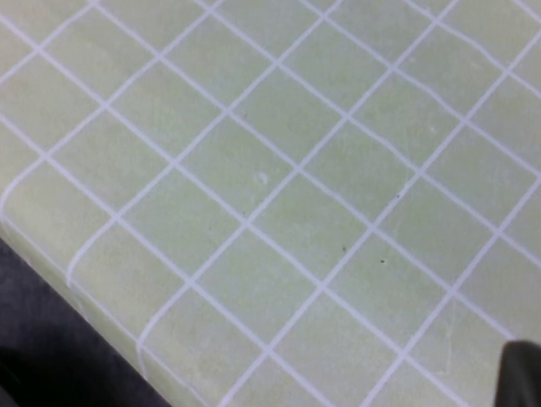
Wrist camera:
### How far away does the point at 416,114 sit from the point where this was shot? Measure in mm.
~363 mm

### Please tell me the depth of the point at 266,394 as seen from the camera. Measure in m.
~0.308 m

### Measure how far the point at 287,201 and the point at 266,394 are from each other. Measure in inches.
~3.6 in

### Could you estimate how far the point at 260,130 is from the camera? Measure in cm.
~35.4 cm

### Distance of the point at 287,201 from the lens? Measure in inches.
~13.4 in

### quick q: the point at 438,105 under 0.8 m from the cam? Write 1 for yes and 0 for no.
1

